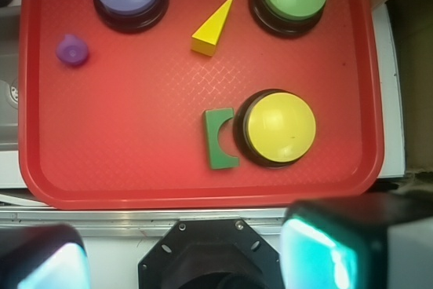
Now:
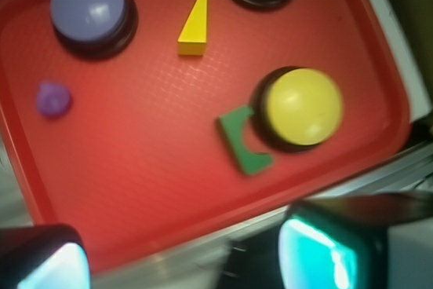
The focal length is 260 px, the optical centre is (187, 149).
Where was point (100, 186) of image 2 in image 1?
[85, 137]
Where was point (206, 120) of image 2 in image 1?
[195, 112]
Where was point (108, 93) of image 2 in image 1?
[120, 61]
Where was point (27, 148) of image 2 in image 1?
[36, 85]
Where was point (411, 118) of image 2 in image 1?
[381, 174]
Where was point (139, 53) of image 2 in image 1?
[158, 37]
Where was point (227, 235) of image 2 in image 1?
[178, 218]
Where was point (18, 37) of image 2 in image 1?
out of view
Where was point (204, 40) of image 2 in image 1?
[214, 43]
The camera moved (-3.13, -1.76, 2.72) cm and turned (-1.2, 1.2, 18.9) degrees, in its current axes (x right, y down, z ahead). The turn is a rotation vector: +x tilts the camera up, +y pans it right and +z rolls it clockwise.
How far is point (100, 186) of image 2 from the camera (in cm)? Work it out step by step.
In image 1: (85, 137)
Lens distortion: small
With the camera's turn undone = (85, 137) rotated by (1.2, -1.2, -18.9) degrees = (80, 166)
Shift in x = 80 − 100 = -20 px
Pixels from centre = 80 − 187 = -107 px
Depth = (focal length × move right − pixels from centre × move ahead) ÷ shift = (260 × (-3.13) − (-107) × 2.72) ÷ (-20) = (-813.8 − (-291.04)) ÷ (-20) = -522.76 ÷ (-20) = 26.1 cm
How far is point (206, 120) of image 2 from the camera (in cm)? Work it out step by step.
In image 1: (195, 112)
Lens distortion: small
With the camera's turn undone = (195, 112) rotated by (1.2, -1.2, -18.9) degrees = (176, 107)
Shift in x = 176 − 206 = -30 px
Pixels from centre = 176 − 187 = -11 px
Depth = (focal length × move right − pixels from centre × move ahead) ÷ shift = (260 × (-3.13) − (-11) × 2.72) ÷ (-30) = (-813.8 − (-29.92)) ÷ (-30) = -783.88 ÷ (-30) = 26.1 cm
